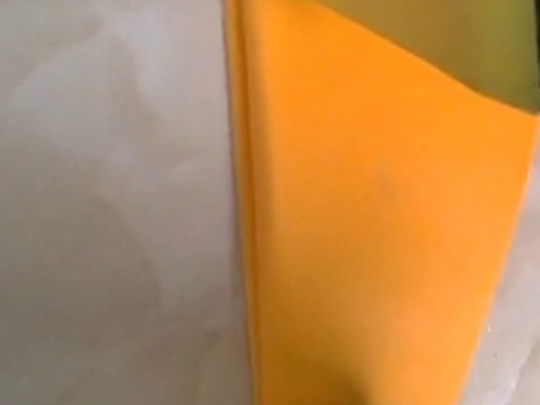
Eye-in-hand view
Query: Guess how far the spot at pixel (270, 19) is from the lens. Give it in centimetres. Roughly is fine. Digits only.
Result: 9
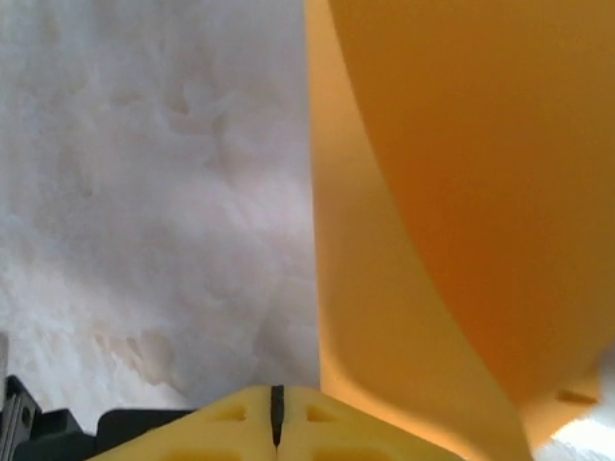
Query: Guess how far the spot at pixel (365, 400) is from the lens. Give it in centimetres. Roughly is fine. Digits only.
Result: 13
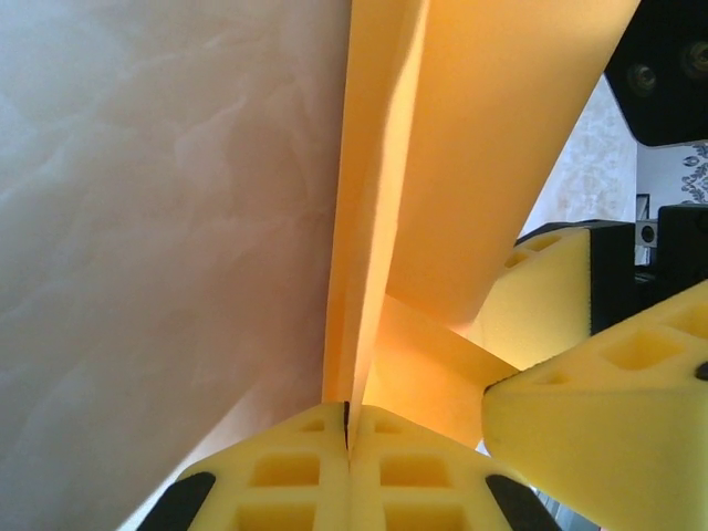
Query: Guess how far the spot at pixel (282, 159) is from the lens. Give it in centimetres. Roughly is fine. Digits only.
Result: 10
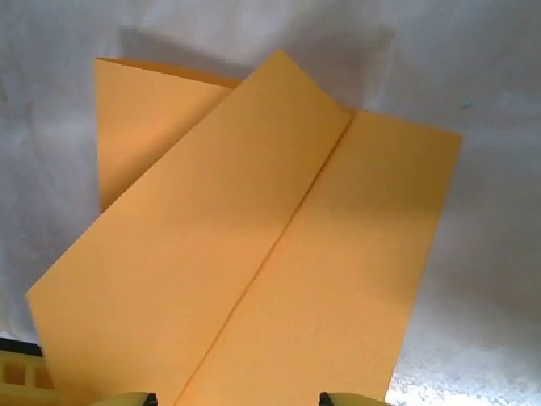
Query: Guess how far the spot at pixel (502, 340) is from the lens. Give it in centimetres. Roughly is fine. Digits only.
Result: 10
